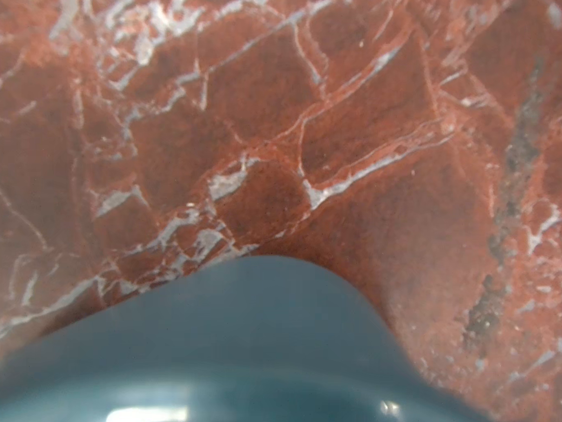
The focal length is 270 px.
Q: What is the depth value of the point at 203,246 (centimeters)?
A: 9 centimeters
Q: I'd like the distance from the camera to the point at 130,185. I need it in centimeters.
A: 9 centimeters
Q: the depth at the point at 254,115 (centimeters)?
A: 8 centimeters
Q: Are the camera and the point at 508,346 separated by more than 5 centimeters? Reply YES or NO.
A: YES
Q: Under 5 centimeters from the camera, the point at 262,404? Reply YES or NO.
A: NO
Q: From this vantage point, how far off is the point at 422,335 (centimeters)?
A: 9 centimeters
